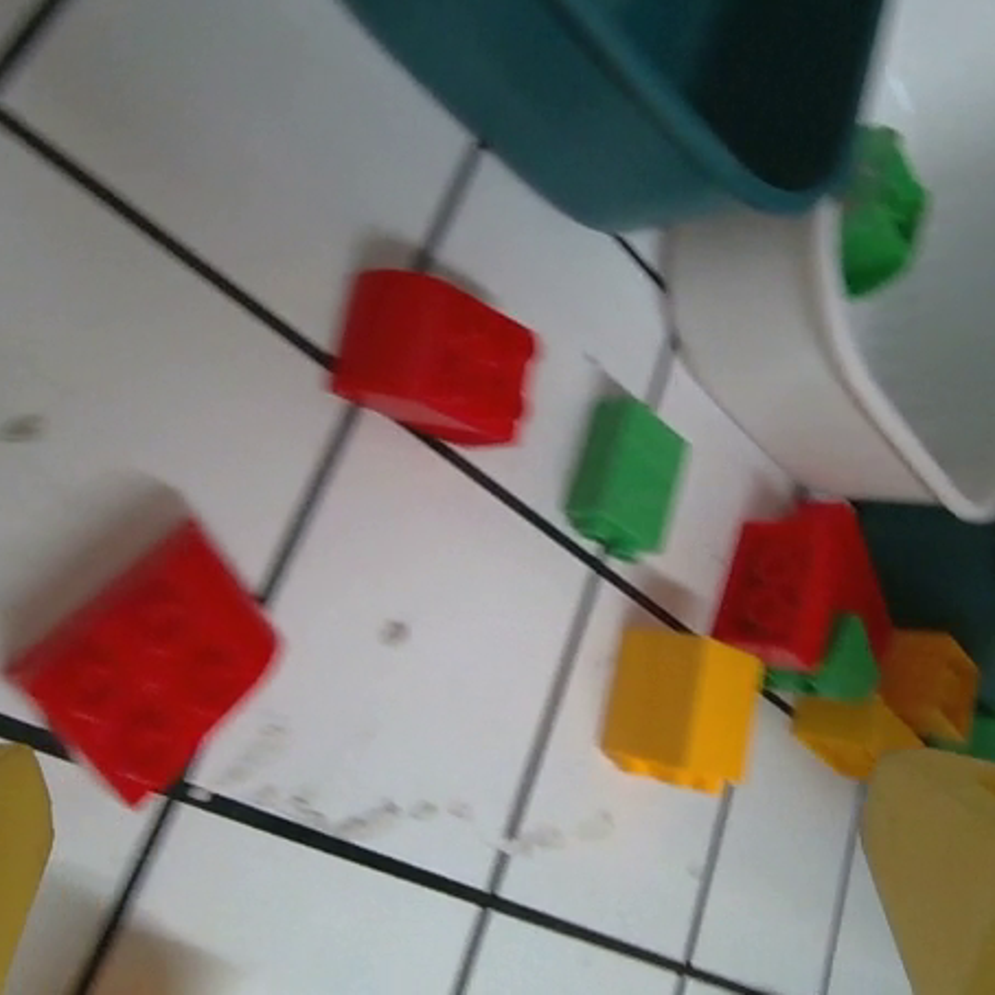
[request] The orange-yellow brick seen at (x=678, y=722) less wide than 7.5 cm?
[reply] yes
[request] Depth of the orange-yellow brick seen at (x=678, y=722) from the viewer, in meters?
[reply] 0.248 m.
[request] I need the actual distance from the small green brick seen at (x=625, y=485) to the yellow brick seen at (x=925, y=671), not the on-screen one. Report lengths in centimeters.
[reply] I'd say 17.0 cm.
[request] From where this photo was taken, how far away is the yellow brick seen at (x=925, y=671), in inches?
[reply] Somewhere near 13.1 in.
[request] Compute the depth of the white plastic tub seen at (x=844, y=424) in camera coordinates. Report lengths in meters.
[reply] Roughly 0.276 m from the viewpoint.
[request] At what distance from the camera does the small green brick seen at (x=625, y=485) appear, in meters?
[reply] Its depth is about 0.255 m.
